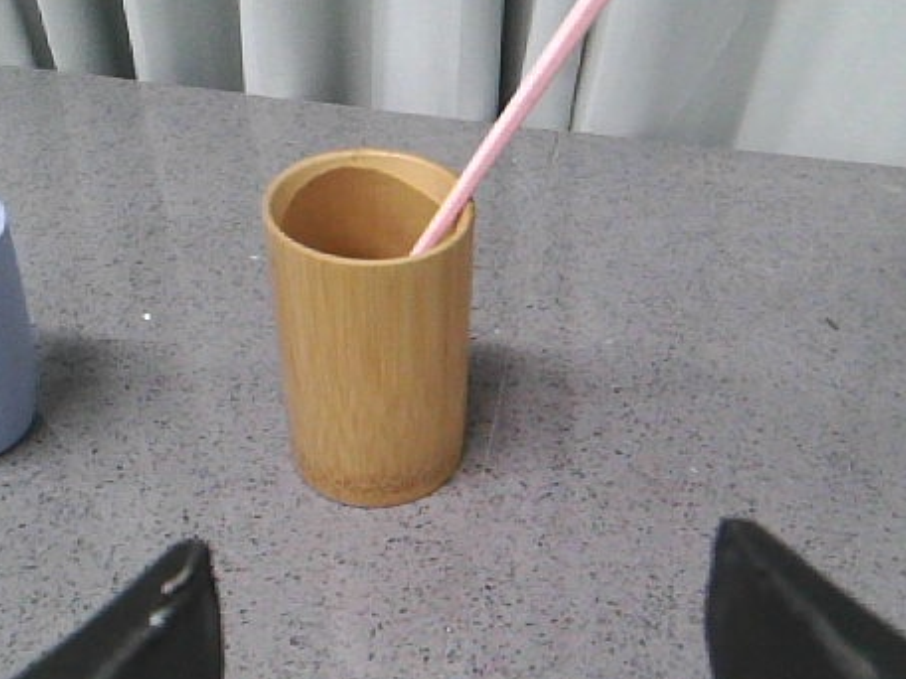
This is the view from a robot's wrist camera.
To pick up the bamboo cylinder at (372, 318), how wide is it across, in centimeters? Measured across, the bamboo cylinder at (372, 318) comes to 7 centimeters.
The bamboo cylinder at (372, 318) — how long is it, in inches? Physically, the bamboo cylinder at (372, 318) is about 6 inches in length.
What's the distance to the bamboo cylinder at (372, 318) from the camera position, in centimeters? The camera is separated from the bamboo cylinder at (372, 318) by 35 centimeters.
